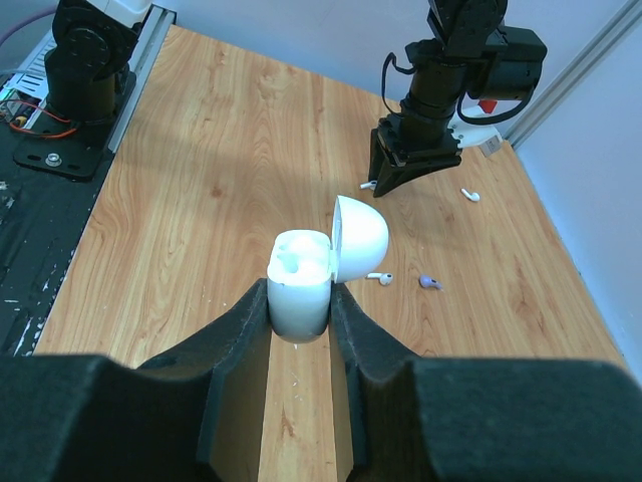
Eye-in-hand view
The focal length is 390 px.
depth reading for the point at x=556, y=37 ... 71 centimetres.
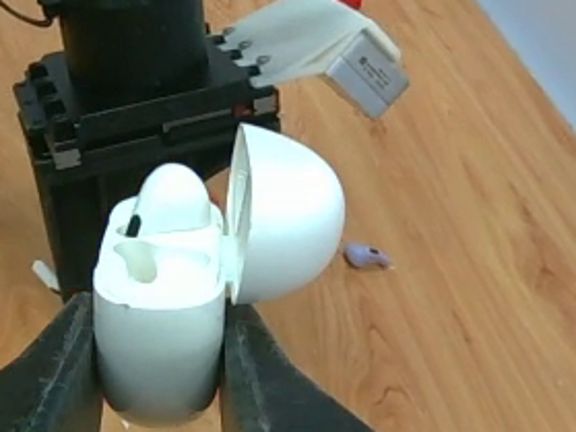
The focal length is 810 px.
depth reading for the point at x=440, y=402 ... 46 centimetres.
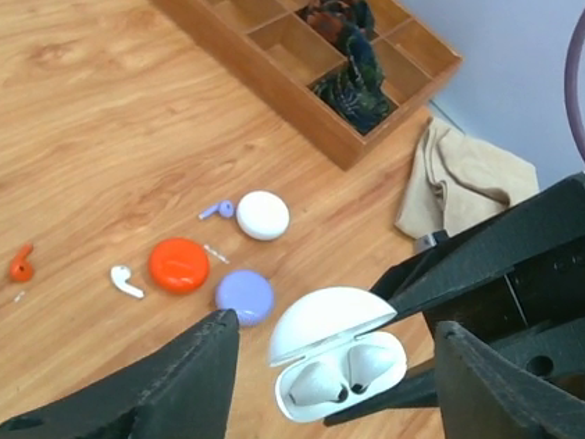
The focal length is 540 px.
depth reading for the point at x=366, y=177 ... 60 centimetres.
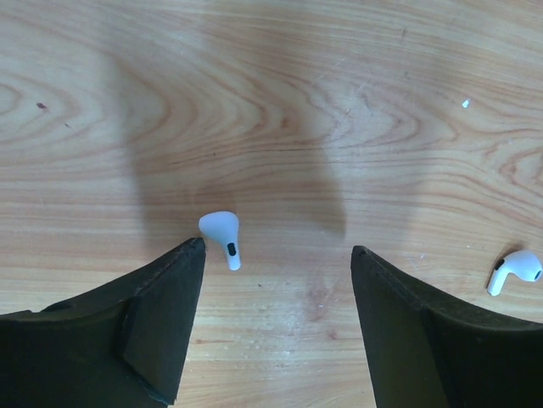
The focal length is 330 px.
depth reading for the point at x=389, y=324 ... 9 centimetres.
